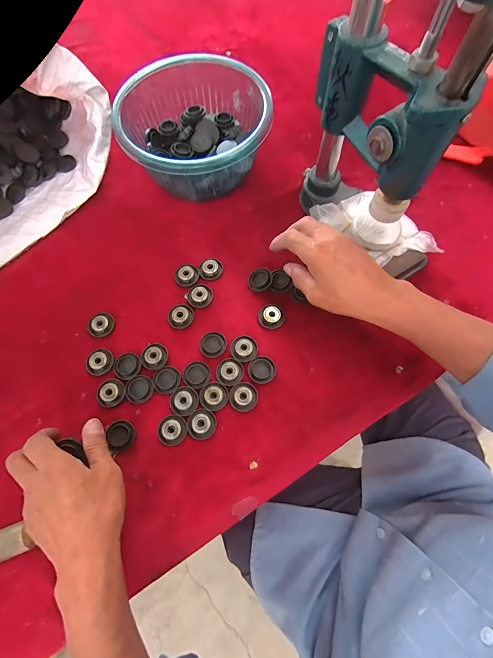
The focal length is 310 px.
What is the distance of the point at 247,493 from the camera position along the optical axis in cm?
33.1

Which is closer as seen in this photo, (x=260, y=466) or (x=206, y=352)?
(x=260, y=466)

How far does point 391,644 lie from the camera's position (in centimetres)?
26.0

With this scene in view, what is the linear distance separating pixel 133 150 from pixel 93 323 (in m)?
0.23

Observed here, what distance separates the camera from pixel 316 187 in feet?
1.38

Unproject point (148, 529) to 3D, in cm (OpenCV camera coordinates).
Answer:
(-10.4, 21.1, 32.3)

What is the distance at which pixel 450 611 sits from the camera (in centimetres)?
25.9

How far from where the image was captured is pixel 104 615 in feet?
0.77

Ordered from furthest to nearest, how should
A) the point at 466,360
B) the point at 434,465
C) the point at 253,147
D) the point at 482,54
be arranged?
1. the point at 434,465
2. the point at 253,147
3. the point at 466,360
4. the point at 482,54

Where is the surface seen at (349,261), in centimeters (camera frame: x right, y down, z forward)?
(10.5, -6.8, 31.0)

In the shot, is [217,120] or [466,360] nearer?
[466,360]

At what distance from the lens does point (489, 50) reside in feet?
0.66

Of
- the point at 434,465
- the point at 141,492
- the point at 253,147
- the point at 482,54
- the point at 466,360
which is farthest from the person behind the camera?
the point at 434,465

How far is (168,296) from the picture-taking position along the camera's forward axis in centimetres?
41.2

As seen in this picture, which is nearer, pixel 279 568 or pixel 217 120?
pixel 279 568

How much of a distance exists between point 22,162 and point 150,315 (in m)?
0.34

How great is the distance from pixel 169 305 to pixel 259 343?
0.13 m

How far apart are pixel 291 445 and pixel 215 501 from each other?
0.333ft

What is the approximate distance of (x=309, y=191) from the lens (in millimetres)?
429

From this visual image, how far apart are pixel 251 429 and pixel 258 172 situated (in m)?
0.38

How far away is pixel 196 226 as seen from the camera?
45.8 cm

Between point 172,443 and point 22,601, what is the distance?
0.659ft

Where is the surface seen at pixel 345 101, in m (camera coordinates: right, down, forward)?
(0.100, -0.227, 0.307)
